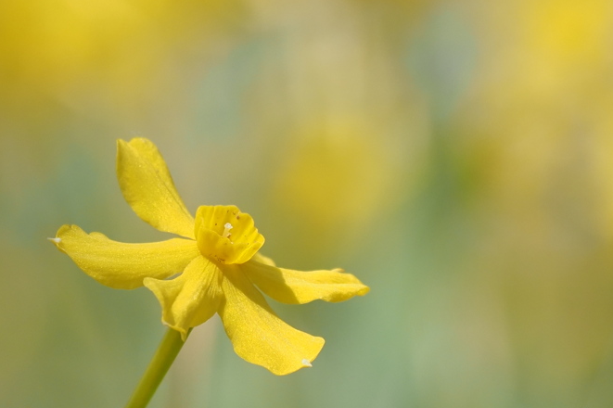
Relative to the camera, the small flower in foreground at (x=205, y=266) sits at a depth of 5.0in.
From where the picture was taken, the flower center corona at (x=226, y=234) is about 5.2in away.
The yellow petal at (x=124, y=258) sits 4.7in from the camera.
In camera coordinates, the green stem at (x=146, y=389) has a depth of 5.0in.
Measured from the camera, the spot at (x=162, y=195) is 5.1in away.
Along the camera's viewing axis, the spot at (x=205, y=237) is 5.1in out.
